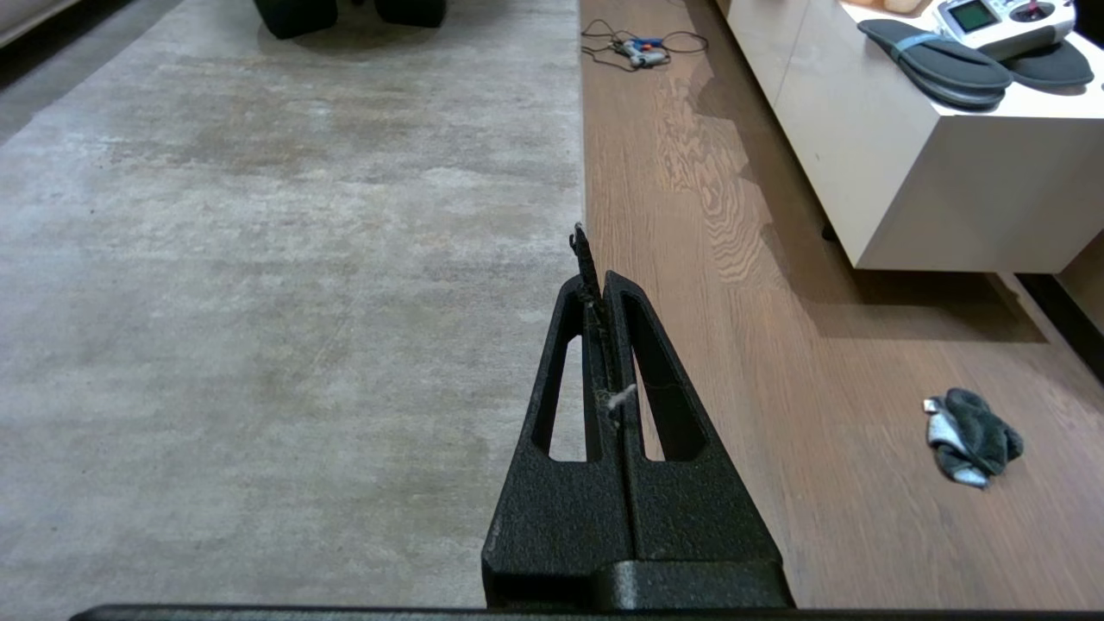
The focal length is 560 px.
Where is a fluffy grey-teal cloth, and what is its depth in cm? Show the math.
Pixel: (975, 442)
Edge pixels: (937, 463), (990, 410)
Apparent size = √((990 - 937)² + (463 - 410)²) = 75 px
True size ≈ 11.1 cm
Depth = focal length · true size / apparent size = 560 · 11.1 / 75 = 82.9 cm
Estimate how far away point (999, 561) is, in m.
0.765
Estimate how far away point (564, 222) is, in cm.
114.6
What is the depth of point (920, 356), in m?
1.004
